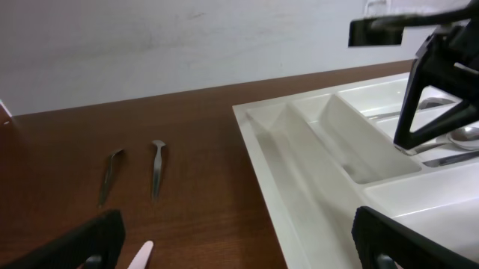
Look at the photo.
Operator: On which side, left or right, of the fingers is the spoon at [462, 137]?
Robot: Right, that's it.
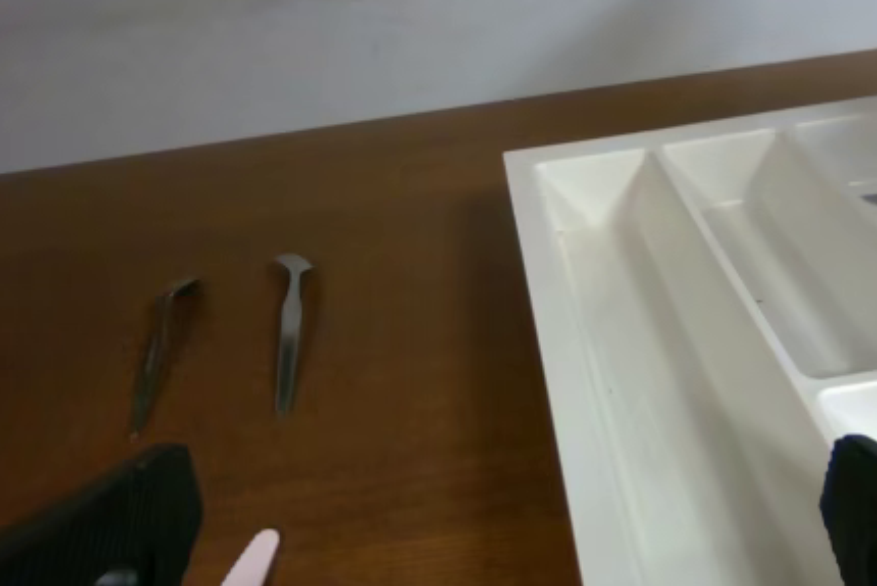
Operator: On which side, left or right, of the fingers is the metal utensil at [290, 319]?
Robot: Left, that's it.
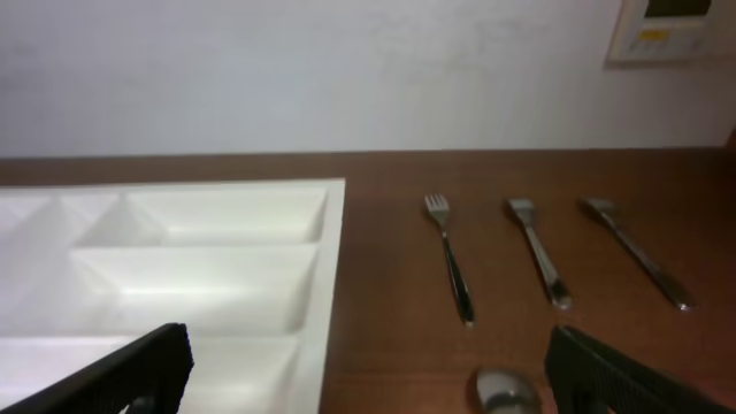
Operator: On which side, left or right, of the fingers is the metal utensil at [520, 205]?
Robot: Right, that's it.
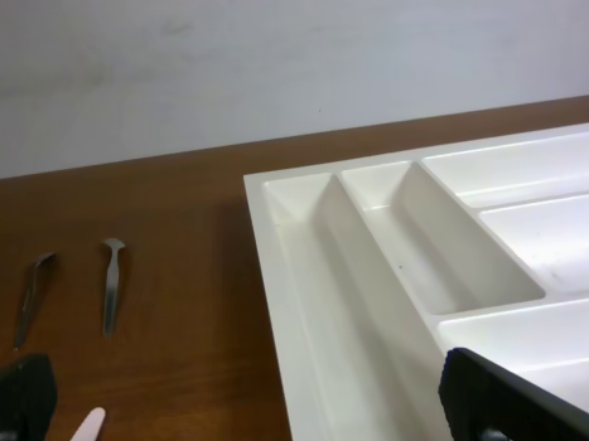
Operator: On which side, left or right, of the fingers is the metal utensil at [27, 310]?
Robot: Left, that's it.
